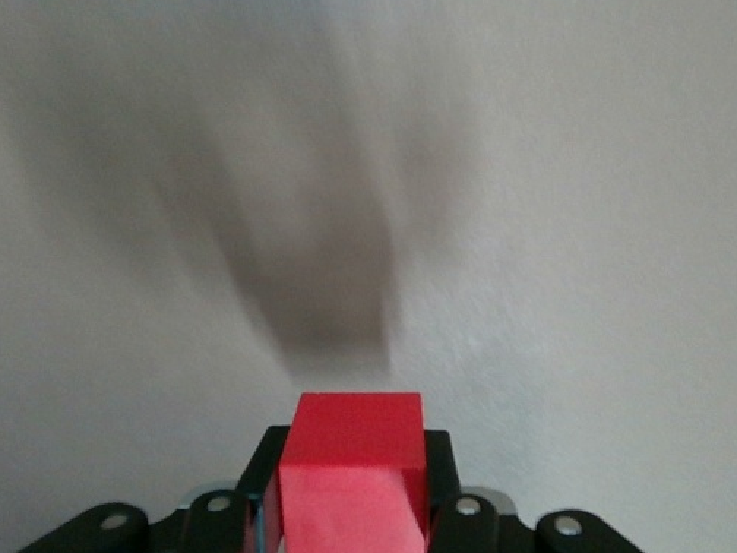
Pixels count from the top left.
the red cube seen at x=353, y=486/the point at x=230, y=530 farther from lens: The red cube seen at x=353, y=486
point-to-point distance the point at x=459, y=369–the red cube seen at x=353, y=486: 3.2 inches
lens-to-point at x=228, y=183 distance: 7.2 inches
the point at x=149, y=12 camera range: 6.5 inches
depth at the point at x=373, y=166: 7.1 inches
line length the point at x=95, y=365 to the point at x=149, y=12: 4.7 inches
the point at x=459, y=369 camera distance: 8.0 inches
